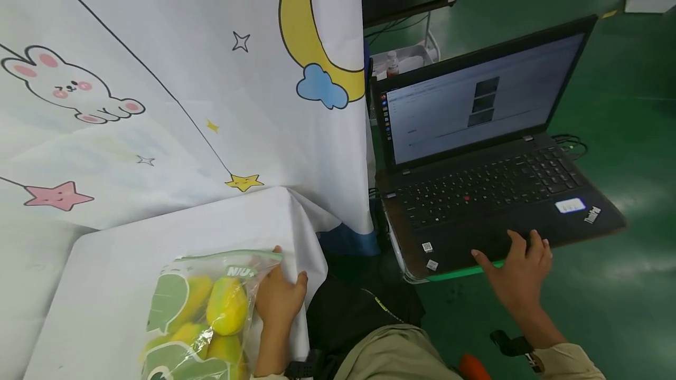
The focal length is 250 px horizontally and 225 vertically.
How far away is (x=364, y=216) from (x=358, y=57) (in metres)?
0.428

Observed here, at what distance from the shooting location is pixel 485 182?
53.2 cm

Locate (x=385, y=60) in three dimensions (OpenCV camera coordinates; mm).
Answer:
(231, -677, 1168)

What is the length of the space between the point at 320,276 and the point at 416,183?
0.317m

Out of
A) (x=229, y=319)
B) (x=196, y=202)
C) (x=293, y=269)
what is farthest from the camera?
(x=196, y=202)

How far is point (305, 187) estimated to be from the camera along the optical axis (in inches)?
26.45

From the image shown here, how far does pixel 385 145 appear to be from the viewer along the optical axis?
1.722ft

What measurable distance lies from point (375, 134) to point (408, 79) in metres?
0.138

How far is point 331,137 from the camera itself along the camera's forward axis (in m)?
0.440

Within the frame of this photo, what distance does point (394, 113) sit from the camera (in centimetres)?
46.2

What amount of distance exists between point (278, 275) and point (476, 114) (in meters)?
0.523

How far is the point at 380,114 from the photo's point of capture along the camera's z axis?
1.504 ft

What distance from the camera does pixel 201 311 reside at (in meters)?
0.403

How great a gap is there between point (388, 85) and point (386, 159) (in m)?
0.189

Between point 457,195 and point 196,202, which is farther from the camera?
point 196,202

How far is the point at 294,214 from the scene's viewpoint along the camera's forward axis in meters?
0.584

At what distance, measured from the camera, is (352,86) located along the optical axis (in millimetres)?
340

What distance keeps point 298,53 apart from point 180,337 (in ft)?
1.607

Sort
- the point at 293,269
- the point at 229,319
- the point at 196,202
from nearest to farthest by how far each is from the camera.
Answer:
1. the point at 229,319
2. the point at 293,269
3. the point at 196,202

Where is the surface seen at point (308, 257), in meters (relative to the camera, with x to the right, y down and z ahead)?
(-0.062, 0.172, 0.568)

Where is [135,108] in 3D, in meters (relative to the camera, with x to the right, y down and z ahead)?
(-0.338, -0.153, 0.418)

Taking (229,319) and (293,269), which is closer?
(229,319)

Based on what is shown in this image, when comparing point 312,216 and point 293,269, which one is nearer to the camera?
point 293,269
